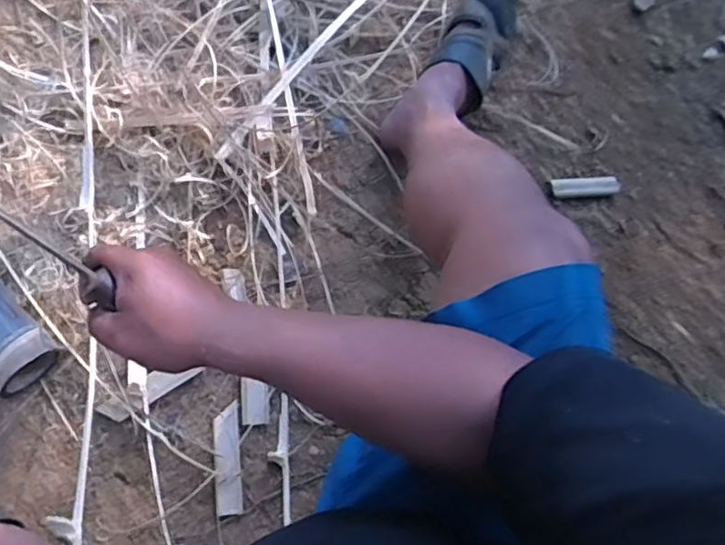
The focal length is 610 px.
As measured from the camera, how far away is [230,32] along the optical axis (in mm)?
935

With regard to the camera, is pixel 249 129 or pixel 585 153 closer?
pixel 249 129

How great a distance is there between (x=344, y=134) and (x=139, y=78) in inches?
12.86

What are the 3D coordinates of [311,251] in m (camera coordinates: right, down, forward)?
(-0.077, -0.031, 0.898)

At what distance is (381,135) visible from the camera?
3.071 ft

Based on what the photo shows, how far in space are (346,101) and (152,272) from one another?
60.1 centimetres

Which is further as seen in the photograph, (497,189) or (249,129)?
(249,129)

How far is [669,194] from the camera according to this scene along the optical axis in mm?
1054

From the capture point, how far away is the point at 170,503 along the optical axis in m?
0.800

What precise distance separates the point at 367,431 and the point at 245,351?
0.099 meters

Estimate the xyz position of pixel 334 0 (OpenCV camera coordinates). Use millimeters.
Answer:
(-49, -451, 999)

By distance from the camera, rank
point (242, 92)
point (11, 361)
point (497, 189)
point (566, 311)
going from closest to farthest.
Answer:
point (566, 311)
point (497, 189)
point (11, 361)
point (242, 92)

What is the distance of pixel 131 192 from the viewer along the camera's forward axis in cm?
88.3

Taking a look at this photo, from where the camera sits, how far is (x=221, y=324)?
16.53 inches

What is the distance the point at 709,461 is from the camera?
0.879 ft

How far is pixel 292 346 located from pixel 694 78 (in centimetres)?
105.4

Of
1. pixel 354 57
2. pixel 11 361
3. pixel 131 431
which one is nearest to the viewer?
pixel 11 361

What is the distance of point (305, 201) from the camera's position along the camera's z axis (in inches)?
35.30

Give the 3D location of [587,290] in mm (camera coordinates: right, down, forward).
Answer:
(182, 14, 524)

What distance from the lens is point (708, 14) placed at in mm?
1194

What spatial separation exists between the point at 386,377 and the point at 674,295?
77.1 cm

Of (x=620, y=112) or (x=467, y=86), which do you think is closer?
(x=467, y=86)

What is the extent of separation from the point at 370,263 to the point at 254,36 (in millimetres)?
396
